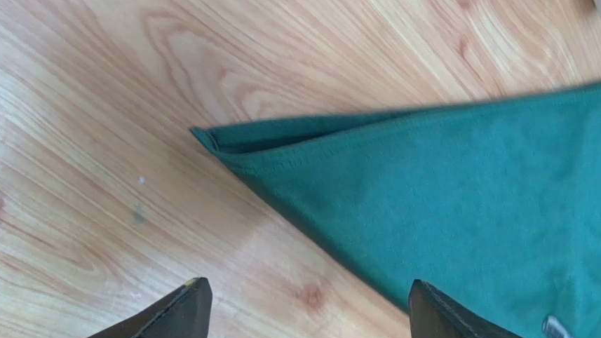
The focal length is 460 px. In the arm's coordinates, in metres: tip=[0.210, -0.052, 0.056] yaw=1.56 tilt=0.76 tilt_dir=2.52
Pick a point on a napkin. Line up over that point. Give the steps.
Napkin: at (530, 198)
Going straight down, the gripper lands at: (249, 247)
Error right in the picture: about 0.180 m
Error up in the picture: about 0.007 m
Picture right, in the arm's axes = (cos(yaw), sin(yaw)) = (cos(1.56), sin(1.56)) = (0.011, 1.000)
Picture up, in the arm's axes = (-sin(yaw), cos(yaw)) = (-1.000, 0.011)
Move = error right * picture right + error up * picture up = 0.180 * (0.011, 1.000) + 0.007 * (-1.000, 0.011) = (-0.005, 0.180) m
New position = tip + move = (0.210, -0.052) + (-0.005, 0.180) = (0.205, 0.128) m
Distance to move = sqrt((-0.005)^2 + 0.180^2) = 0.180 m
Lined up to begin with (within 0.02 m)? 0.180 >= 0.02, so no
